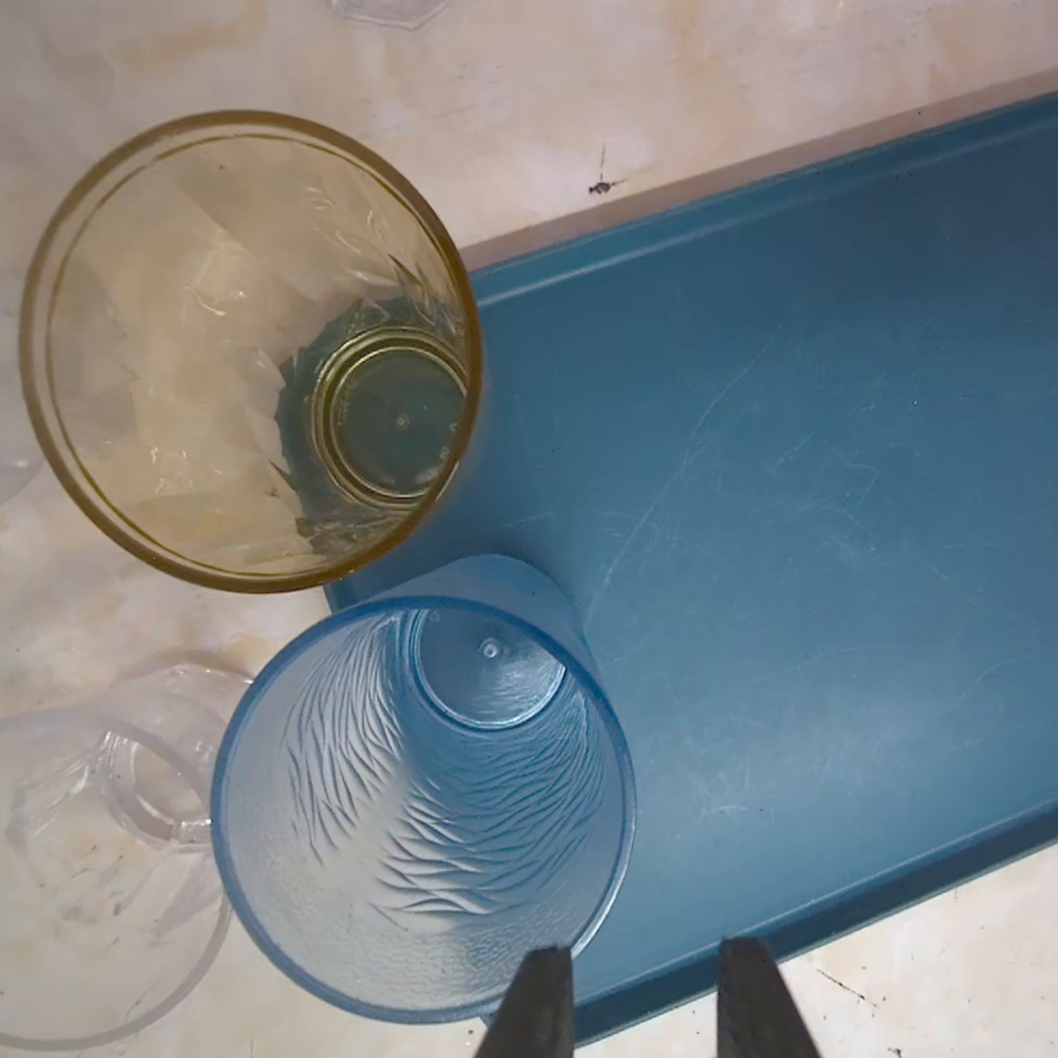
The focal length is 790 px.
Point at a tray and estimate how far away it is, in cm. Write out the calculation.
Location: (833, 390)
Edge pixels: (704, 199), (990, 868)
Size in pixels = √((990 − 704)² + (868 − 199)²) = 728 px
Actual size ≈ 27.4 cm
Depth = focal length × actual size ÷ size in pixels = 790 × 27.4 ÷ 728 = 29.7 cm
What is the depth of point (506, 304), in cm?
28.2
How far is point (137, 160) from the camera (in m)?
0.140
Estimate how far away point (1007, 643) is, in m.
0.322
